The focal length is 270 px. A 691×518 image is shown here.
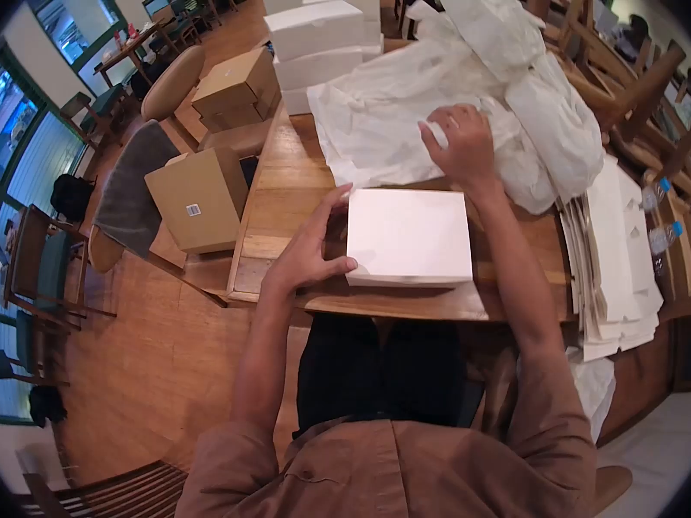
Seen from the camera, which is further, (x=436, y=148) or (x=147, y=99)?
(x=147, y=99)

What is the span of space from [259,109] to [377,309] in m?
0.824

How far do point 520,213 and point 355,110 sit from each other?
0.356 meters

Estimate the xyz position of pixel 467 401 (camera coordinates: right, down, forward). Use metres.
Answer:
(0.292, 0.341, 0.521)

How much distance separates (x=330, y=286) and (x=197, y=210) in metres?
0.463

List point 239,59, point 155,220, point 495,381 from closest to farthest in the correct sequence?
point 495,381, point 155,220, point 239,59

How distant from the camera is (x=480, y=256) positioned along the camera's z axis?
0.389 metres

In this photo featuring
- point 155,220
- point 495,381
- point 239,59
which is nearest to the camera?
point 495,381

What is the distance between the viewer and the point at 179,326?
1.183 m

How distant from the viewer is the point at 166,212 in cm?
64.4

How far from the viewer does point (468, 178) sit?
328 millimetres

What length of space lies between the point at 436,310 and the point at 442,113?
0.287 m

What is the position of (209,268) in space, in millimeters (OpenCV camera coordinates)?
(-431, 29, 765)

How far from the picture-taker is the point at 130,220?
558mm

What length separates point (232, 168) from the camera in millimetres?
590

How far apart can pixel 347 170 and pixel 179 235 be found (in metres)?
0.587

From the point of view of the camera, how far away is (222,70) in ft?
2.460

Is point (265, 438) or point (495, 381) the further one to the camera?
point (495, 381)

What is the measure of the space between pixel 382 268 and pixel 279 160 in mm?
300

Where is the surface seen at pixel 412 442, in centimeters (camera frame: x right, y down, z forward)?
(8.9, 24.4, 28.4)

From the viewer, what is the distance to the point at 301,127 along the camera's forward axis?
1.646ft

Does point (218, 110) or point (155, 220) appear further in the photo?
point (218, 110)

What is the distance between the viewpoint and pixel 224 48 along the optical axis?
175.0 centimetres
